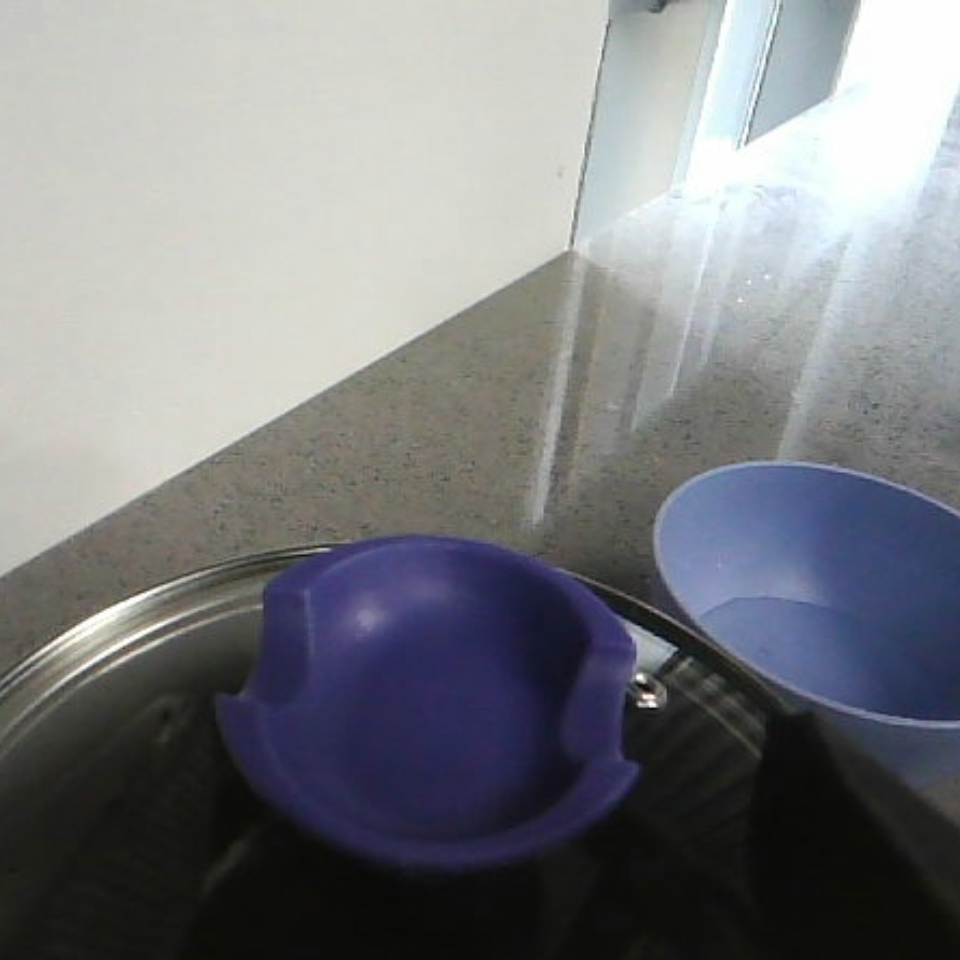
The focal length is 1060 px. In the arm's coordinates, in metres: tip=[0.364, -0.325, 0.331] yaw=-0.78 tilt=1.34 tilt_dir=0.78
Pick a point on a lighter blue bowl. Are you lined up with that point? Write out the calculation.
Lighter blue bowl: at (868, 598)
Spot straight below the gripper: (474, 881)
Error right in the image ~ 0.180 m
Error up in the image ~ 0.271 m
Image right, in the arm's axes = (cos(yaw), sin(yaw)) = (cos(-0.78), sin(-0.78)) = (0.711, -0.703)
Image up, in the arm's axes = (-sin(yaw), cos(yaw)) = (0.703, 0.711)
Move = error right * image right + error up * image up = 0.180 * (0.711, -0.703) + 0.271 * (0.703, 0.711) = (0.318, 0.066) m
New position = tip + move = (0.364, -0.325) + (0.318, 0.066) = (0.682, -0.259) m
Distance to move = sqrt(0.318**2 + 0.066**2) = 0.325 m
Lined up (within 0.02 m)? 0.325 >= 0.02, so no
